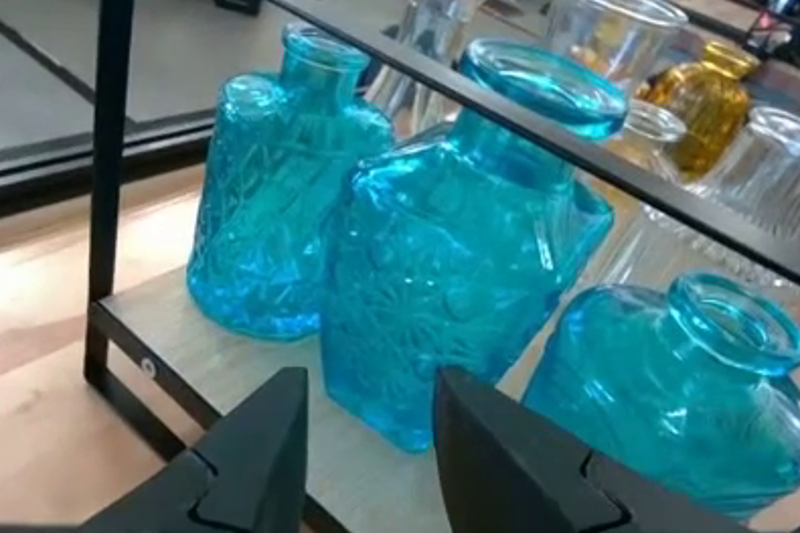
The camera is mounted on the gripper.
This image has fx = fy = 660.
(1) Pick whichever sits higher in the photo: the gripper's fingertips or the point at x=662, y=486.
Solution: the gripper's fingertips
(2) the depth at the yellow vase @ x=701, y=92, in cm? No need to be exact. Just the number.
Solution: 39
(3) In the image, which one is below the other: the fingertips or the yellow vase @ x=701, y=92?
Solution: the fingertips
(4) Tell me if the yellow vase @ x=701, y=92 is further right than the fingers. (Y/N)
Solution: Y
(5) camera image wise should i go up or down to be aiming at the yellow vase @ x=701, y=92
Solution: up
